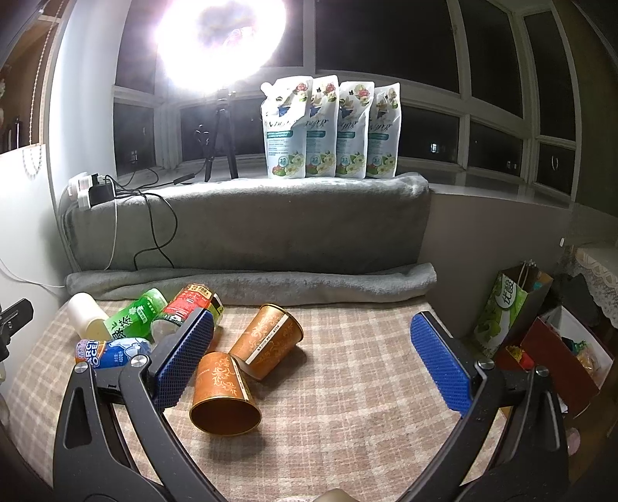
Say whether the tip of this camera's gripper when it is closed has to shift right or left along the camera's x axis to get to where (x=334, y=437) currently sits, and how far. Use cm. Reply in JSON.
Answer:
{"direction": "right", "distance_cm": 2.4}

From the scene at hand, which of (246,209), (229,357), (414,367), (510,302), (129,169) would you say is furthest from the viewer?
(129,169)

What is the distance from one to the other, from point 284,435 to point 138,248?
0.42 meters

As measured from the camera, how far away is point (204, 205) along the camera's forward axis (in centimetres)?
36.9

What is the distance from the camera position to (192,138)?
3.336 feet

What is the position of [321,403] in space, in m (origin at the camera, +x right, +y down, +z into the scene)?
(0.013, 0.185, 0.231)

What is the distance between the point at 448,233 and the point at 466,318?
299 mm

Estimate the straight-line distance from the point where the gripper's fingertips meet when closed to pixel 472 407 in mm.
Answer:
97

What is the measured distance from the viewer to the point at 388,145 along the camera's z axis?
0.46 metres

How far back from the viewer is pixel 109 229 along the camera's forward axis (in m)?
0.36

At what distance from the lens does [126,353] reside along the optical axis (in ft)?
0.66

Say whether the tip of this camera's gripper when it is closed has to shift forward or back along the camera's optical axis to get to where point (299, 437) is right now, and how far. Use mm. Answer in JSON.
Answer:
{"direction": "forward", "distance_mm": 58}

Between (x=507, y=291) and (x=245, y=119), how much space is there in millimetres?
1228

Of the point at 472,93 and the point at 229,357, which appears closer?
the point at 229,357

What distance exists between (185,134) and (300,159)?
2.980ft

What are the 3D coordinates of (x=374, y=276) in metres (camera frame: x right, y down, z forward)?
(0.111, 0.056, 0.400)

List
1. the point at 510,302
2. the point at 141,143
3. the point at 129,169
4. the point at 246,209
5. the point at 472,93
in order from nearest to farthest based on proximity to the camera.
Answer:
1. the point at 246,209
2. the point at 510,302
3. the point at 129,169
4. the point at 141,143
5. the point at 472,93

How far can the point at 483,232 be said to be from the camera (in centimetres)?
42.7

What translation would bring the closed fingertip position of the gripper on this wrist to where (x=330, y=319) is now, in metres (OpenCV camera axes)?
(0.030, 0.084, 0.238)

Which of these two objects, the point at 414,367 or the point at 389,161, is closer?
the point at 414,367

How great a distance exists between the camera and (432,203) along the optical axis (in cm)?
39.7

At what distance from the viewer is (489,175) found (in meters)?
1.14

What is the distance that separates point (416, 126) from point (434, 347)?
1.28m

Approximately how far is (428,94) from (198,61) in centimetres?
112.3

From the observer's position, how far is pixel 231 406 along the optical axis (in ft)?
0.69

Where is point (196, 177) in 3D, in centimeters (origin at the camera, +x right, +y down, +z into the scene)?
(-26.1, -15.2, 48.7)

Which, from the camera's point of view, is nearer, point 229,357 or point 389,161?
point 229,357
